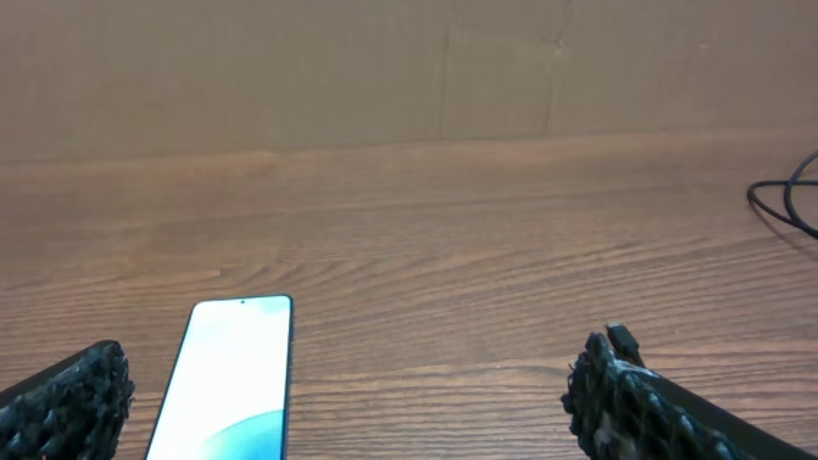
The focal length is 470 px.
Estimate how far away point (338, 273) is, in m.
0.395
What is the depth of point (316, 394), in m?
0.292
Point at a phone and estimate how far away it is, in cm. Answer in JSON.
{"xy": [222, 421], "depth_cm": 26.9}
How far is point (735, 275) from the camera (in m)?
0.379
